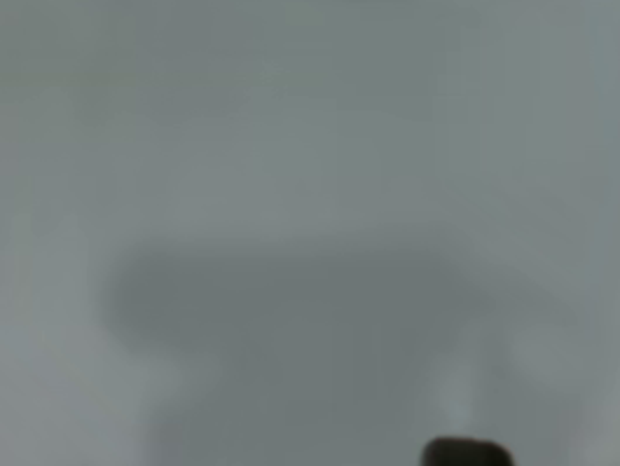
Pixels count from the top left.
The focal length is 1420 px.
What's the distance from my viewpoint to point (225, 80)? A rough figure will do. 41 cm
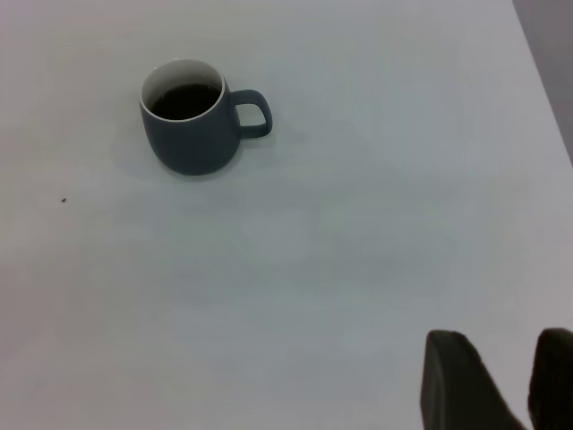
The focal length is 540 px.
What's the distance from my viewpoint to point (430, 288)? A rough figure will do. 51 cm
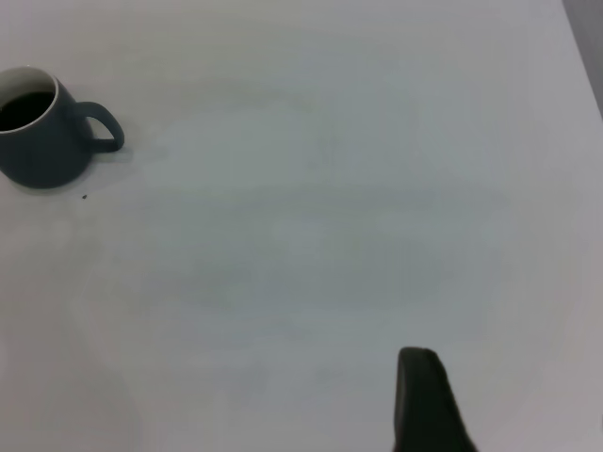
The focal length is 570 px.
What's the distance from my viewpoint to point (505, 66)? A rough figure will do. 65 cm
